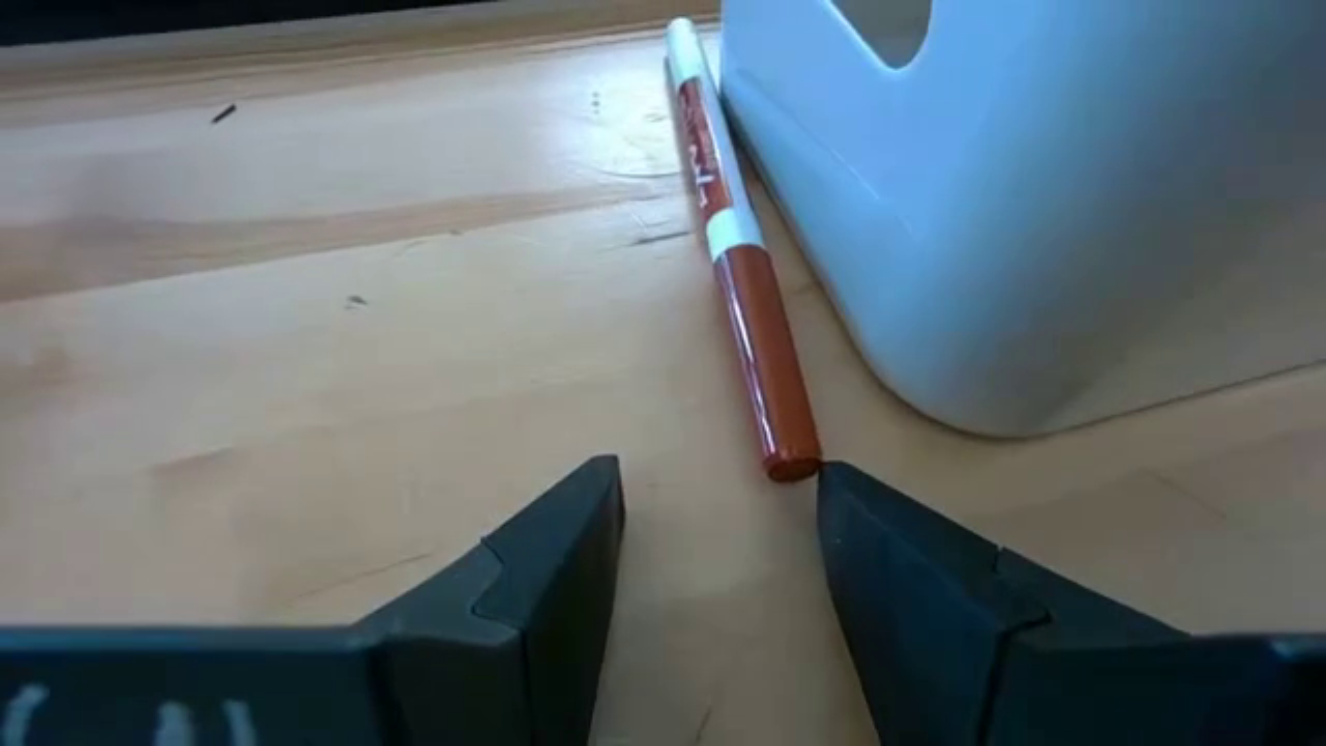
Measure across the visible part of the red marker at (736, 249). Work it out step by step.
True size ≈ 1.0 cm
Edges: (712, 257), (764, 242)
Apparent size = √((764 - 712)² + (257 - 242)²) = 54 px
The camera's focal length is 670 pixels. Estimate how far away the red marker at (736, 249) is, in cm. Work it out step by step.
Depth = focal length · true size / apparent size = 670 · 1.0 / 54 = 12.4 cm
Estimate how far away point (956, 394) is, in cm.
10.9
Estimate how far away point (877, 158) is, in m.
0.100
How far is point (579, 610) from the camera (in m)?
0.076
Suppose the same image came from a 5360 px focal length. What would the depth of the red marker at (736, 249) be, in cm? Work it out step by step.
Depth = focal length · true size / apparent size = 5360 · 1.0 / 54 = 99.3 cm
